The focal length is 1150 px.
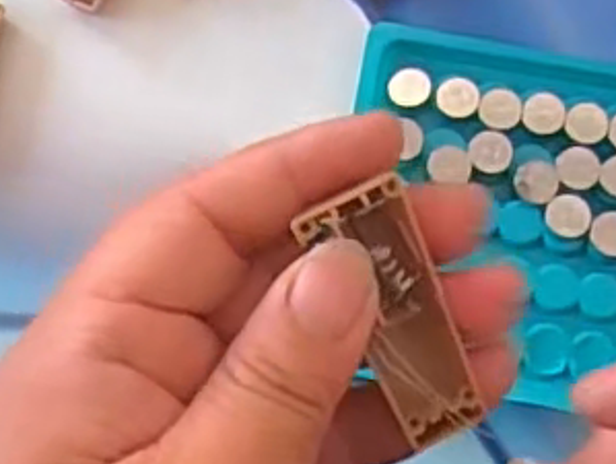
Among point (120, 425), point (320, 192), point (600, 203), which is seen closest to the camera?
point (120, 425)

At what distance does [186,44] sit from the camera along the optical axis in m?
0.32

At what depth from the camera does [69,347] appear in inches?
7.53

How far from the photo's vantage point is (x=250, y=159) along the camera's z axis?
208 millimetres

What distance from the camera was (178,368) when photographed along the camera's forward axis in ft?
0.65

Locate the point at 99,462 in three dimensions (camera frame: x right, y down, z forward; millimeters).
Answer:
(-33, 37, 185)

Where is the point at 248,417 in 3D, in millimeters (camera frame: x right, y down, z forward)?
(-10, 31, 190)

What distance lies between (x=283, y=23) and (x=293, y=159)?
117 millimetres

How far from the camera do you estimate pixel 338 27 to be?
12.34 inches

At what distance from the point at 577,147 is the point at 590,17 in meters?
0.04

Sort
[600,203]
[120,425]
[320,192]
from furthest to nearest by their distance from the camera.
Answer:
[600,203] → [320,192] → [120,425]

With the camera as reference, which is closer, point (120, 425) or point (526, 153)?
point (120, 425)

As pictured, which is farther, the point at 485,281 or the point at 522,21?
the point at 522,21

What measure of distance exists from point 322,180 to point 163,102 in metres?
0.12

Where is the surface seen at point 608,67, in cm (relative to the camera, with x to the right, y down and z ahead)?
(8.3, -4.5, 31.3)

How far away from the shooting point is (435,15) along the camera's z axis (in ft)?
1.04

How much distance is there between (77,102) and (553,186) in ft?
0.43

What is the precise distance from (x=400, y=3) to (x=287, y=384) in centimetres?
15.5

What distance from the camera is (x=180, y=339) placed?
20.1 centimetres

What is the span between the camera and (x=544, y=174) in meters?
0.30

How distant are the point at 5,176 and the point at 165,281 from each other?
0.13 m

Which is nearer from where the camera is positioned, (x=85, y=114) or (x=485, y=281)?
(x=485, y=281)

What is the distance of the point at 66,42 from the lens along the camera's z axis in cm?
31.9
